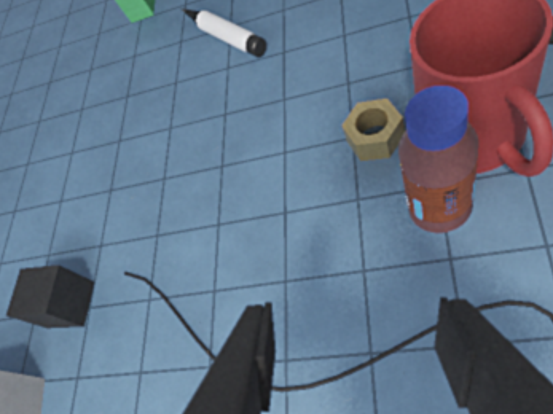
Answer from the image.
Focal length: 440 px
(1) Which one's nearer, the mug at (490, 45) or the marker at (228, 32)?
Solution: the mug
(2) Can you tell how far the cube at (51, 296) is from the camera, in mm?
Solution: about 331 mm
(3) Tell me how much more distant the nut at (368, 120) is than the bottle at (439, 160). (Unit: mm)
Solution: about 116 mm
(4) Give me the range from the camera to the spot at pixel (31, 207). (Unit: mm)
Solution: about 450 mm
